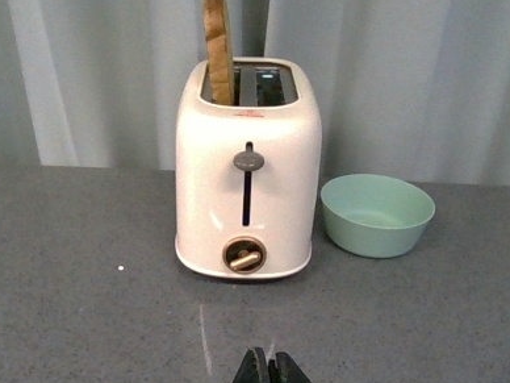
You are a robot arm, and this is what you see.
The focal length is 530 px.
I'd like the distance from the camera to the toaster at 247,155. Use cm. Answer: ~41.1 centimetres
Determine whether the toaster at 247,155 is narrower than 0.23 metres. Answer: Yes
